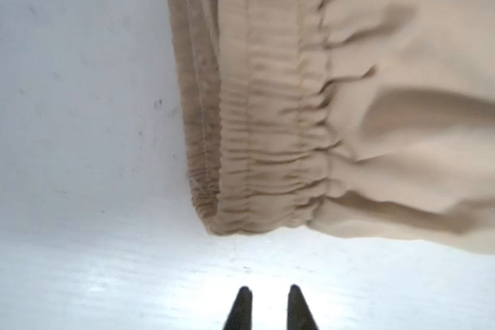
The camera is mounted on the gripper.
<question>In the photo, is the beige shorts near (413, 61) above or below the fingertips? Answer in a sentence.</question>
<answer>In the photo, the beige shorts near (413, 61) is above the fingertips.</answer>
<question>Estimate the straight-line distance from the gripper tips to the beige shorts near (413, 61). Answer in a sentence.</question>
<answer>That's about 11.7cm.</answer>
